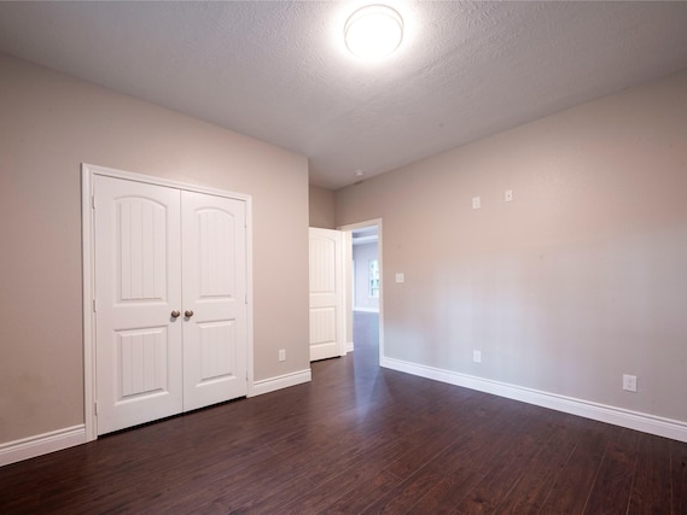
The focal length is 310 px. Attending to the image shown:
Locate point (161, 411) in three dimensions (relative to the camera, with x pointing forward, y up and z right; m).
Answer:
(2.67, -1.34, -1.58)

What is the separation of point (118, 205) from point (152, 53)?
1.17 metres

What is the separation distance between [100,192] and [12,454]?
187cm

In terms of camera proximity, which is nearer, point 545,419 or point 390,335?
point 545,419

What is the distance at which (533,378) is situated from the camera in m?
3.09

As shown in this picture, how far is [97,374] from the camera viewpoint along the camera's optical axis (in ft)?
7.69

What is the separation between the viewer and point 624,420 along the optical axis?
2.59 meters

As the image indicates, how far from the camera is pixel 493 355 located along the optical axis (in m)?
3.37

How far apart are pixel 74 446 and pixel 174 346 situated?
91cm

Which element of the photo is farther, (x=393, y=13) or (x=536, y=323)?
(x=536, y=323)

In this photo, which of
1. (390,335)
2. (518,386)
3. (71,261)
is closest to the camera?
(71,261)

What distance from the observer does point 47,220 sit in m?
2.17

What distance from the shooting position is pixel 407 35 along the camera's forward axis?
77.7 inches

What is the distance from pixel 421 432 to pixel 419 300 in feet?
5.84

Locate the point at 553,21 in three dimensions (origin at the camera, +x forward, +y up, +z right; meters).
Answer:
(1.90, 1.40, 1.24)

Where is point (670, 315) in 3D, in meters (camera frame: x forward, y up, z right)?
(2.44, -0.44, 2.46)

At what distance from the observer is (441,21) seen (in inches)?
73.8

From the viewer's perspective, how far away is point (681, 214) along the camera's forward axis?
2413 millimetres

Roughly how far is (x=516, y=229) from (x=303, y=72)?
2.49 metres

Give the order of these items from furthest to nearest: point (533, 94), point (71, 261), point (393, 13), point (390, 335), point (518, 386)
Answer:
point (390, 335), point (518, 386), point (533, 94), point (71, 261), point (393, 13)

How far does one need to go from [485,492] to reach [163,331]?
8.69ft

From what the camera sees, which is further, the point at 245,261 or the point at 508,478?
the point at 245,261

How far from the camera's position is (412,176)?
4167mm
